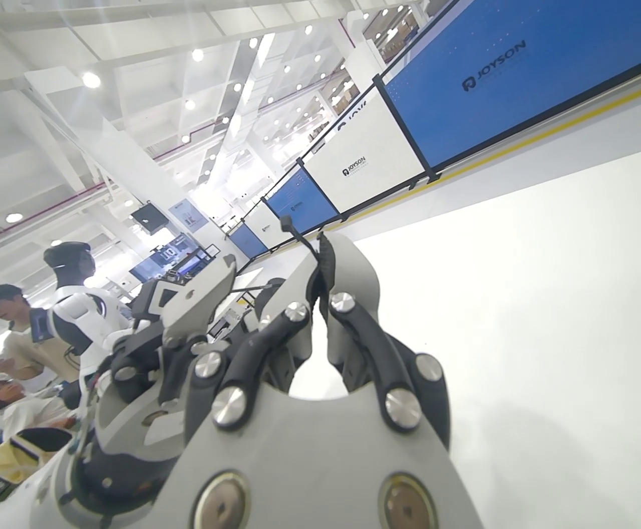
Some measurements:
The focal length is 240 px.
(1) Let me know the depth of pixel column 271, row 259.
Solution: 399.6 cm.
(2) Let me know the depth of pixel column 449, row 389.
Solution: 22.5 cm.
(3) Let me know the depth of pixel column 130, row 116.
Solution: 568.4 cm.
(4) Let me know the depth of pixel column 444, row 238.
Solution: 40.3 cm.
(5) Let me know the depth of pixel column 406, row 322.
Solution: 32.3 cm.
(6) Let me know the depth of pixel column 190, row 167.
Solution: 703.9 cm.
